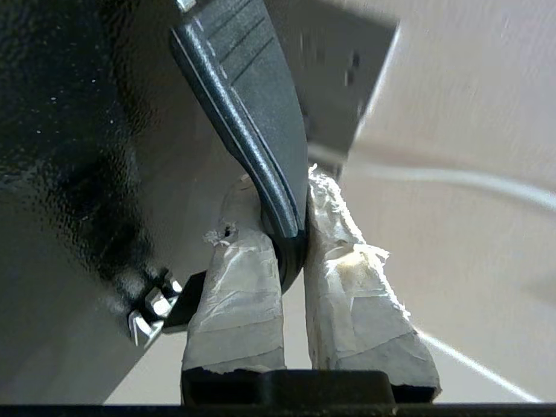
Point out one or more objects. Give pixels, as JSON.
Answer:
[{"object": "speckled case", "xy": [14, 140]}]

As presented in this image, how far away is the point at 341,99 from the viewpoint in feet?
1.150

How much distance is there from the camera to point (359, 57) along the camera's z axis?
0.316m

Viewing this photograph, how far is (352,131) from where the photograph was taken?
1.215 ft

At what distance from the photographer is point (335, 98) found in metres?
0.352

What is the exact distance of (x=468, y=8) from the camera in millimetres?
260

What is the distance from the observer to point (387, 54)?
0.999 ft

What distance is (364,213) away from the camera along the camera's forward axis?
1.440ft

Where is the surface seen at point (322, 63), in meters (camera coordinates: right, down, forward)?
(0.037, -0.124, 0.334)

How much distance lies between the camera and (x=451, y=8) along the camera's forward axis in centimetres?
26.5
